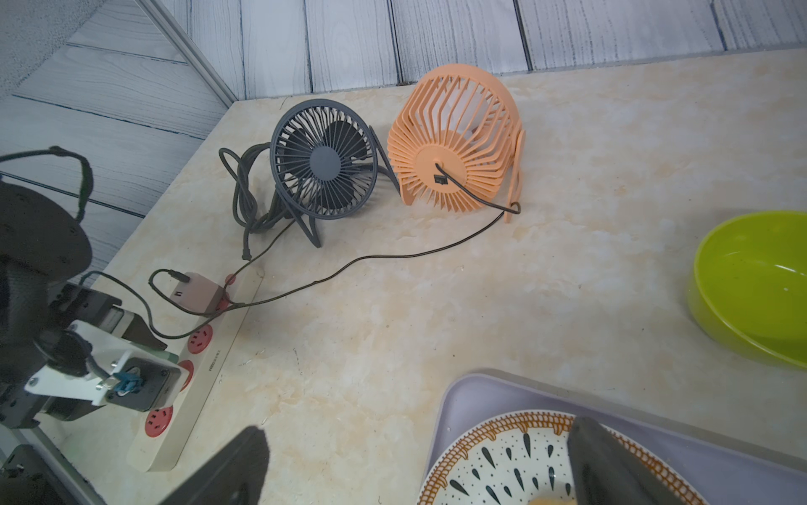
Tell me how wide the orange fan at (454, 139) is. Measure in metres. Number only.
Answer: 0.144
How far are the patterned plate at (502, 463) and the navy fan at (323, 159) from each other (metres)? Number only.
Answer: 0.344
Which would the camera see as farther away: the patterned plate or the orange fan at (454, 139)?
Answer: orange fan
